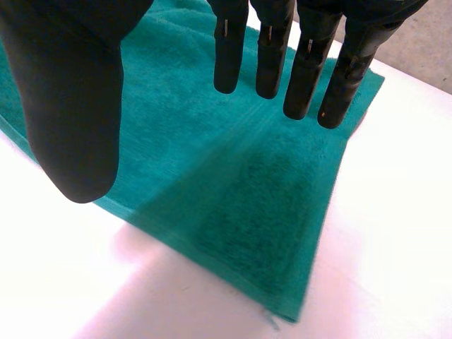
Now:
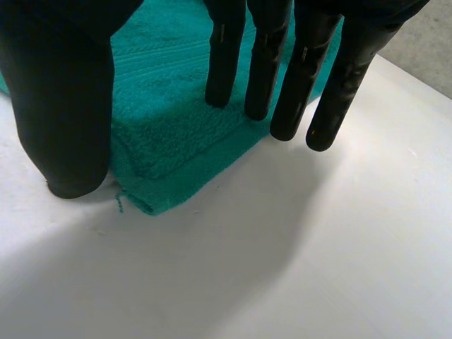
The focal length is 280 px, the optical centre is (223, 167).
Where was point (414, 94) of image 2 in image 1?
[405, 95]
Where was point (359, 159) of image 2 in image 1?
[373, 185]
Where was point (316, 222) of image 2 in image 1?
[354, 251]
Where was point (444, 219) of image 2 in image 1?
[445, 223]
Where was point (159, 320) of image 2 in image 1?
out of view
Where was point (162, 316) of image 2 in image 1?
out of view
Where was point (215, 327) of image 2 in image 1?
out of view
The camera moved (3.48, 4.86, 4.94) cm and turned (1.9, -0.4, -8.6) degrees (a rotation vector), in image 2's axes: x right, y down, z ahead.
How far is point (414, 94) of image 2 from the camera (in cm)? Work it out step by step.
Same point in image 1: (405, 95)
Lens distortion: small
Corrected for the turn = (405, 95) rotated by (-1.9, 0.4, 8.6) degrees = (415, 132)
Disparity in y = 132 - 94 = 38 px
Pixels from centre = 132 - 167 = -35 px
Depth = (focal length × move down - pixels from centre × move ahead) / disparity = (280 × 4.86 - (-35) × 4.94) / 38 = (1360.8 - (-172.9)) / 38 = 1533.7 / 38 = 40.4 cm
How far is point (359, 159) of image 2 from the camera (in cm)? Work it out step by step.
Same point in image 1: (373, 185)
Lens distortion: small
Corrected for the turn = (373, 185) rotated by (-1.9, 0.4, 8.6) degrees = (371, 217)
Disparity in y = 217 - 159 = 58 px
Pixels from centre = 217 - 167 = 50 px
Depth = (focal length × move down - pixels from centre × move ahead) / disparity = (280 × 4.86 - 50 × 4.94) / 58 = (1360.8 - 247) / 58 = 1113.8 / 58 = 19.2 cm
